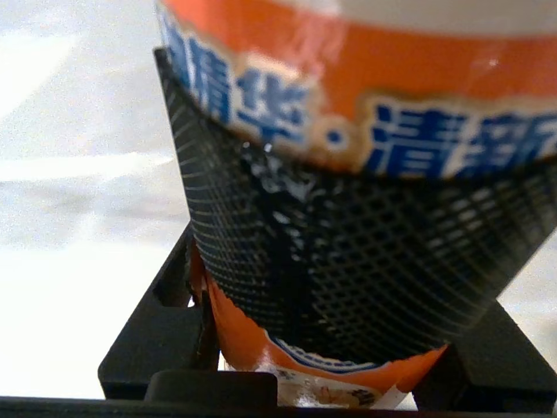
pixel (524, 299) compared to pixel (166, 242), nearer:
Pixel (166, 242)
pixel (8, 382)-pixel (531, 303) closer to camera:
Pixel (8, 382)
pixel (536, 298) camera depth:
54.7 centimeters
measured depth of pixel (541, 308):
56.1 centimeters
